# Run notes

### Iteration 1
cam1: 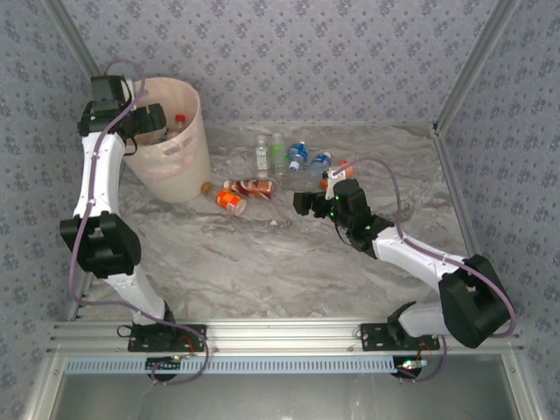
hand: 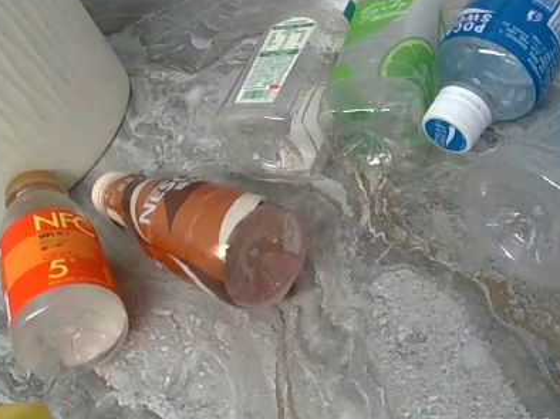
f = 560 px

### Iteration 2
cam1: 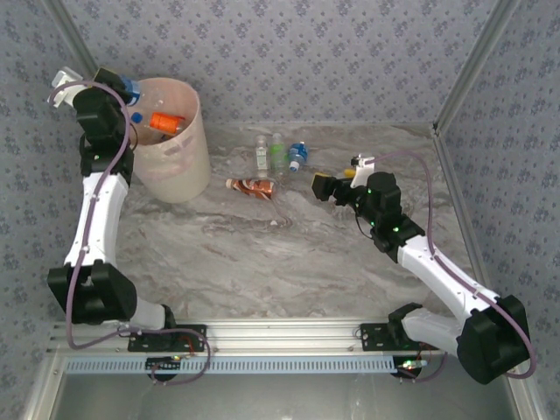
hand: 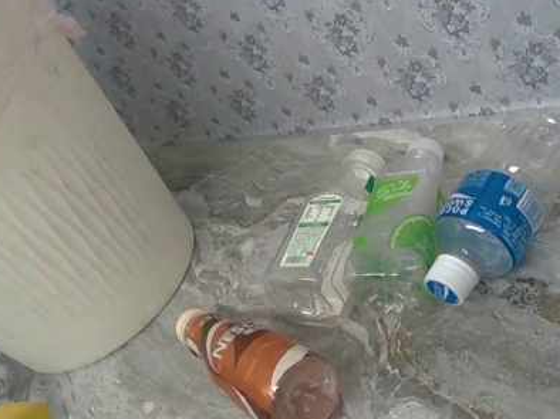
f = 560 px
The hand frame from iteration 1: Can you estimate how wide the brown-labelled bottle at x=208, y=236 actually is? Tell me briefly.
The brown-labelled bottle at x=208, y=236 has a width of 52 millimeters.
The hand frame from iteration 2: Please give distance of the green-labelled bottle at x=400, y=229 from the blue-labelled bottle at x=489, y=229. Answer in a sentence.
The distance separating the green-labelled bottle at x=400, y=229 and the blue-labelled bottle at x=489, y=229 is roughly 62 millimeters.
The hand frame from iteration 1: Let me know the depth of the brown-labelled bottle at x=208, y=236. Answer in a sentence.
Seen from the camera, the brown-labelled bottle at x=208, y=236 lies at a depth of 263 millimeters.
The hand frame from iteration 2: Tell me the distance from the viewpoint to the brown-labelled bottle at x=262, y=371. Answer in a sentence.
Looking through the camera, the brown-labelled bottle at x=262, y=371 is about 345 millimeters away.
